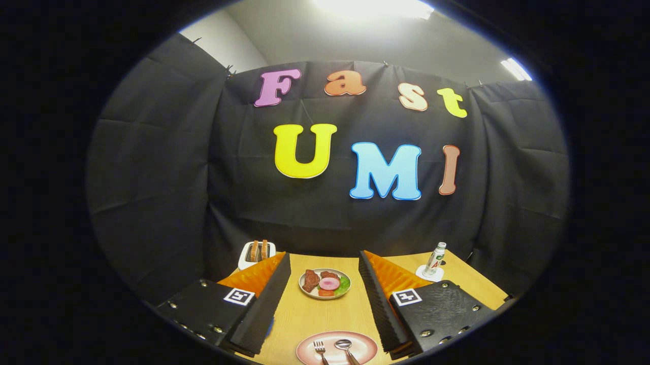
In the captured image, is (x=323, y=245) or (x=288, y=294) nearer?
(x=288, y=294)

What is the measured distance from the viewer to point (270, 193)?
30.48 inches

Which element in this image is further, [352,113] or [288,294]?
[352,113]

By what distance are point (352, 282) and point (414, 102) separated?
1.103 meters

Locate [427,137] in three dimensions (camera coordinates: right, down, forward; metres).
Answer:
(0.527, -0.319, 0.749)

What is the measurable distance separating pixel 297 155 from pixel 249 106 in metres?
0.449

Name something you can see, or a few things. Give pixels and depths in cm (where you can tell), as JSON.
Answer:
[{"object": "fork", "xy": [320, 350]}, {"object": "pink plate", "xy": [363, 343]}, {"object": "small bottle", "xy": [435, 258], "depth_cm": 56.9}, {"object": "wooden table", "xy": [310, 314]}, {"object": "white toaster", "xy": [257, 253], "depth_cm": 45.6}]

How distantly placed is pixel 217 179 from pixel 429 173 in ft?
3.753

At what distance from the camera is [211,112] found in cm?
67.6

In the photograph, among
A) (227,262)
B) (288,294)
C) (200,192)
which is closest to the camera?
(288,294)

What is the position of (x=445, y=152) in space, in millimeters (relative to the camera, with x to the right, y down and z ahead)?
(645, -234, 754)

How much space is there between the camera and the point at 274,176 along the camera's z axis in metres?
0.767

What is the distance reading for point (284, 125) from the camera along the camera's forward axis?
74.5 centimetres

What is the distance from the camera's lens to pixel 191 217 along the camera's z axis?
0.620 metres

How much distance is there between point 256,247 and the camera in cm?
46.8

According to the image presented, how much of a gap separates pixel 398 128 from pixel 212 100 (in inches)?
42.05

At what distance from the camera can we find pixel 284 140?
2.465ft

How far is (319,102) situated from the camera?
74.3 cm
